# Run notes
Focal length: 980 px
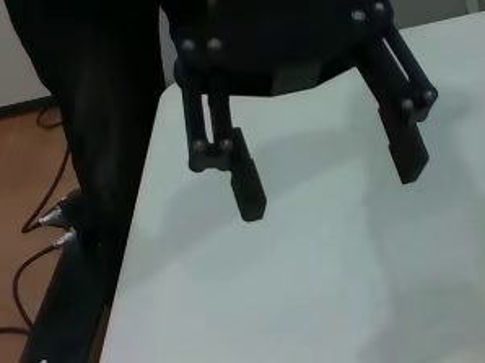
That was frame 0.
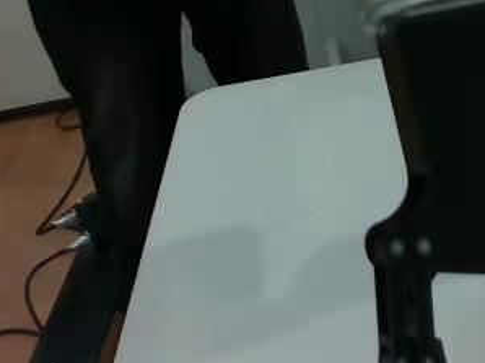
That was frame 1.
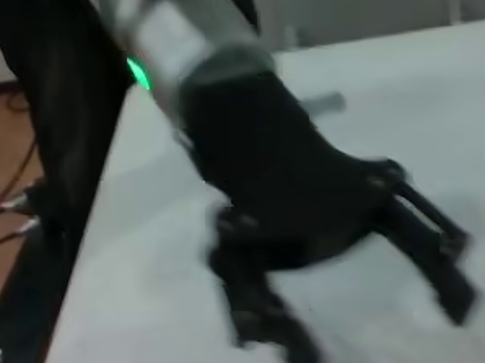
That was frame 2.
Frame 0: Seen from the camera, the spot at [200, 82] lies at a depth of 437 millimeters.
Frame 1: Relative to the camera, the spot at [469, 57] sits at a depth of 364 millimeters.
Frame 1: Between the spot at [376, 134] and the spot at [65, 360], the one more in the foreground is the spot at [376, 134].
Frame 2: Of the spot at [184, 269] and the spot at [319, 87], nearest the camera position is the spot at [184, 269].
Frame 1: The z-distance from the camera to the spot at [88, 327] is 1707 millimeters.
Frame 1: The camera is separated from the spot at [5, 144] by 2569 millimeters.
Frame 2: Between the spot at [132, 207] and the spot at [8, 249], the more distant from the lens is the spot at [8, 249].
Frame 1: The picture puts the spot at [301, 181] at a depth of 649 millimeters.
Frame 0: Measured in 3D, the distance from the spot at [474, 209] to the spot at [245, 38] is 211 millimeters.
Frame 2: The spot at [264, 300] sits 377 millimeters from the camera.
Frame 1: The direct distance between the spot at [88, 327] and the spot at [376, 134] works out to 1123 millimeters.
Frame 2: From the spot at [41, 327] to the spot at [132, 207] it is 1087 millimeters.
